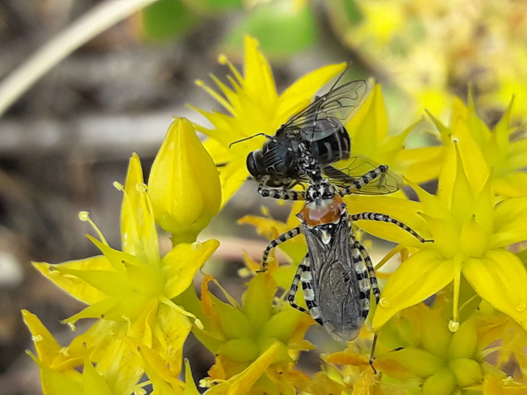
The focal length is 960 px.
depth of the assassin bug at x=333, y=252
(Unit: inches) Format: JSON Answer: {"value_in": 1.9}
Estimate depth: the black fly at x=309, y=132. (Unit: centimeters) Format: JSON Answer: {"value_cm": 5.1}
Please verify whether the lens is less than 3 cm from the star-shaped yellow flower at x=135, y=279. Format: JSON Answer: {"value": false}
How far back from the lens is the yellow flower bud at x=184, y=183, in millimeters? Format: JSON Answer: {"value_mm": 50}
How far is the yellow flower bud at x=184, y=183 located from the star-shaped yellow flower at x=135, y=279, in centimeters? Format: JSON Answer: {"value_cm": 0.6}
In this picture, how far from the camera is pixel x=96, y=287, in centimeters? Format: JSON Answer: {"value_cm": 4.9}
